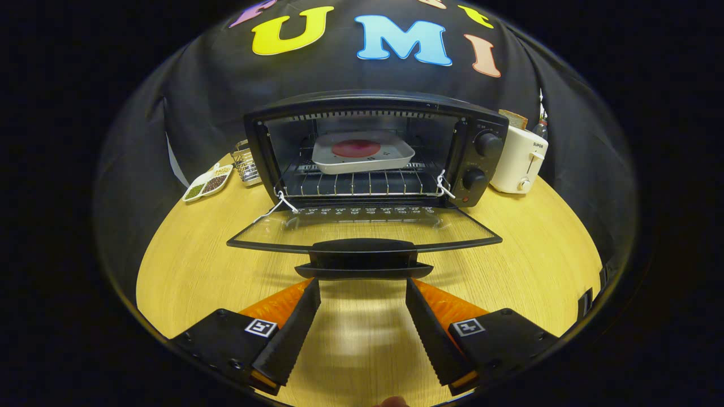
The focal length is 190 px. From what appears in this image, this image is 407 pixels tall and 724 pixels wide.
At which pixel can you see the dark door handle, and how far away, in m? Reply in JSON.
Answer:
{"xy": [363, 261], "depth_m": 0.143}

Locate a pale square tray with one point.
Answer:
(363, 151)

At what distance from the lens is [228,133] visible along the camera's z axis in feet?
1.692

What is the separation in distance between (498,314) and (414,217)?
0.692 feet

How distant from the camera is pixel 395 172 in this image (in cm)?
31.7

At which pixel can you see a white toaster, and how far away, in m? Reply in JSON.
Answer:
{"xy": [519, 161], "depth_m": 0.263}

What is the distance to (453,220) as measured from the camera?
27.0cm

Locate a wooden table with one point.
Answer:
(186, 265)

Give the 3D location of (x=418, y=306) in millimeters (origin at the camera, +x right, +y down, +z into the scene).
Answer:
(36, 76, 108)

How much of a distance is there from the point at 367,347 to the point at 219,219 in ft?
1.139

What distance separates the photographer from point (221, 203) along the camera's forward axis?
312 millimetres

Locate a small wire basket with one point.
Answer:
(246, 163)

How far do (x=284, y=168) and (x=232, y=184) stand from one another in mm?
236

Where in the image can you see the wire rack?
(356, 182)

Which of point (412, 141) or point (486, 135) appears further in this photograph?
point (412, 141)

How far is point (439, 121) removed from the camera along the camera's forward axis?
0.776 feet

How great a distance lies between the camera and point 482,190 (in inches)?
9.62

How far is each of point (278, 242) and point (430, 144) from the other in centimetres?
30.3

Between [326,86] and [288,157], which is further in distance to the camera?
[326,86]

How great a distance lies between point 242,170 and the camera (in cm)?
33.4

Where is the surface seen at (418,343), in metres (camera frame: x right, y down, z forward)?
(0.054, 0.158, 0.138)

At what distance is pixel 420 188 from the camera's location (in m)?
0.278

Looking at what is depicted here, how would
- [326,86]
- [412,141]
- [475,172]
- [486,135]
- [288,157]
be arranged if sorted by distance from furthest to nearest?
1. [326,86]
2. [412,141]
3. [288,157]
4. [475,172]
5. [486,135]
